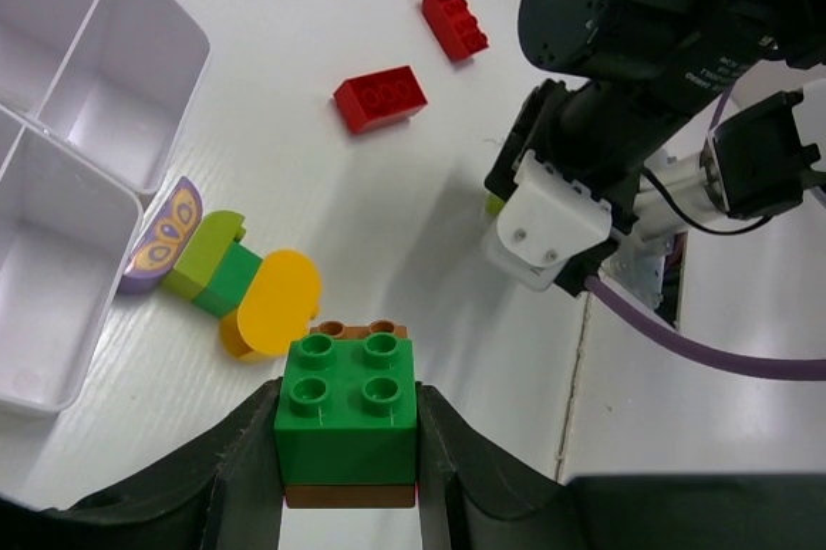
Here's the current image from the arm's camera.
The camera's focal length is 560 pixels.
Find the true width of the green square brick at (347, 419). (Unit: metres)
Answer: 0.031 metres
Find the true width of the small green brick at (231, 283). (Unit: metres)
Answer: 0.018 metres
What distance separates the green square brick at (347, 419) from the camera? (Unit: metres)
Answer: 0.122 metres
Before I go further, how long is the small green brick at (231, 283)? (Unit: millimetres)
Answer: 40 millimetres
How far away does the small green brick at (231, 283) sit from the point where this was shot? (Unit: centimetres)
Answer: 29.1 centimetres
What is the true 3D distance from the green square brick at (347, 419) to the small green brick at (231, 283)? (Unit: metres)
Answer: 0.188 metres
